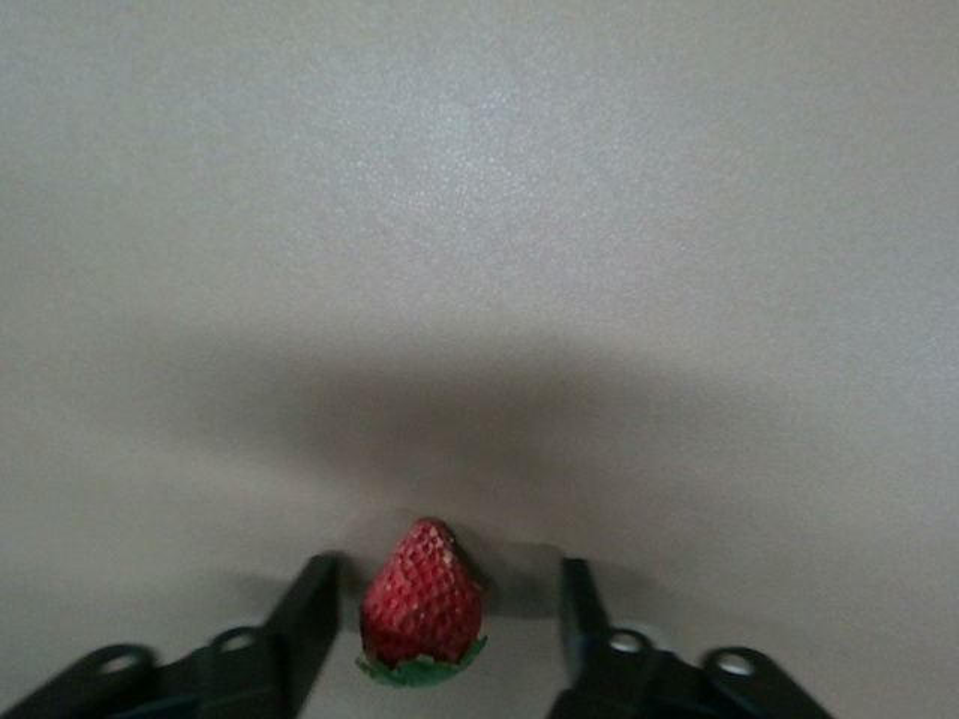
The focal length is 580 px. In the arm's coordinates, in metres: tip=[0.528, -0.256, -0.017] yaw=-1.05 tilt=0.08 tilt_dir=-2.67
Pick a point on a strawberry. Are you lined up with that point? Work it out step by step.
Strawberry: pixel (421, 610)
Going straight down, the gripper lands at: (447, 585)
Offset right in the picture ≈ -0.003 m
Offset up in the picture ≈ 0.012 m, ignoring height (the point only appears below the landing spot because of the viewpoint)
Picture right, in the arm's axes = (cos(yaw), sin(yaw)) = (cos(-1.05), sin(-1.05)) = (0.498, -0.867)
Picture up, in the arm's axes = (-sin(yaw), cos(yaw)) = (0.867, 0.498)
Move = offset right × picture right + offset up × picture up = -0.003 × (0.498, -0.867) + 0.012 × (0.867, 0.498) = (0.009, 0.009) m
New position = tip + move = (0.528, -0.256) + (0.009, 0.009) = (0.537, -0.247) m
Distance to move = √(0.009² + 0.009²) = 0.013 m
Lined up (within 0.02 m)? 0.013 < 0.02, so yes
